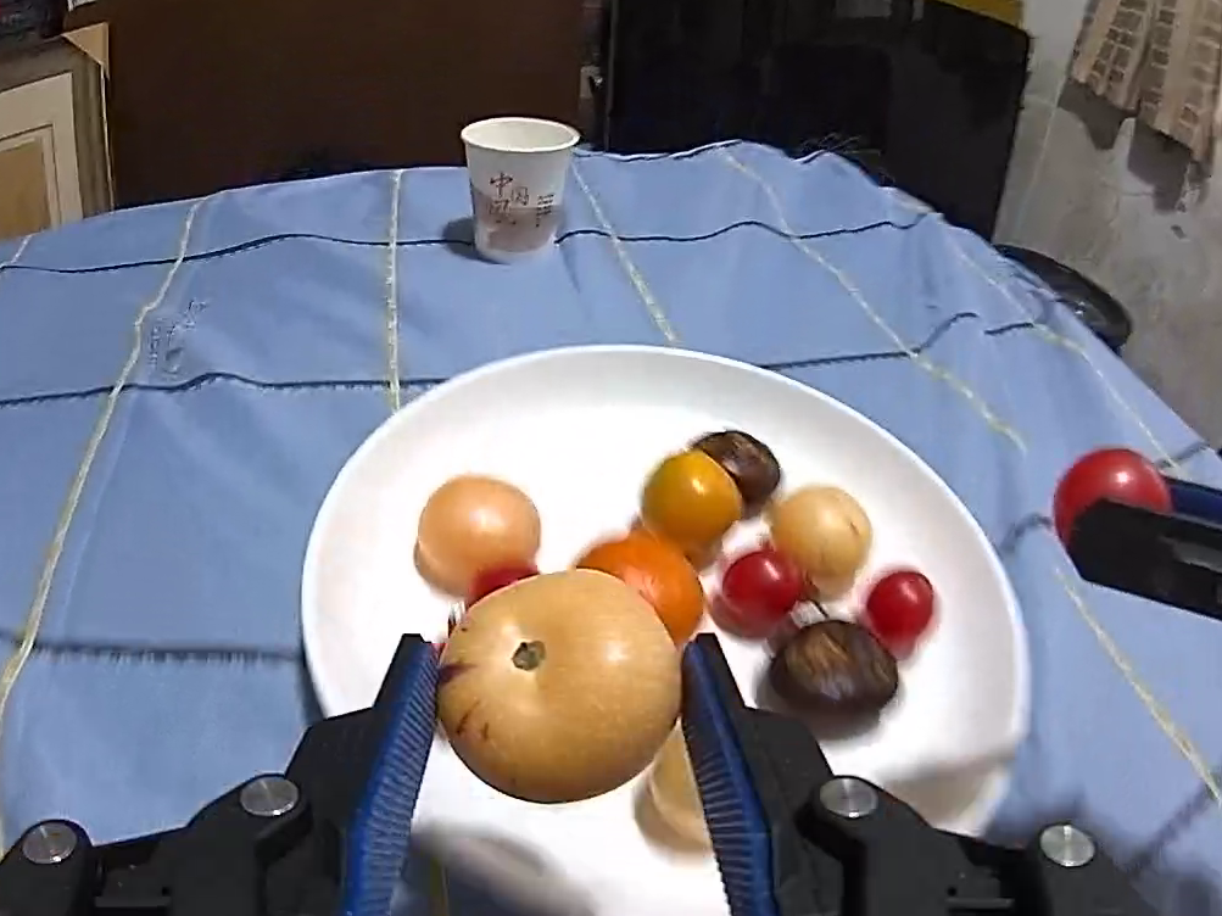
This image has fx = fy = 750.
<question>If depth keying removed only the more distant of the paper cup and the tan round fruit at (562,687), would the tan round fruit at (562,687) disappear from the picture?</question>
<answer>no</answer>
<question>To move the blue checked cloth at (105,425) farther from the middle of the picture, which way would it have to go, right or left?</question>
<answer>left</answer>
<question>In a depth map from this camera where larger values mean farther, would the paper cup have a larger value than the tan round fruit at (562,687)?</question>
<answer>yes</answer>
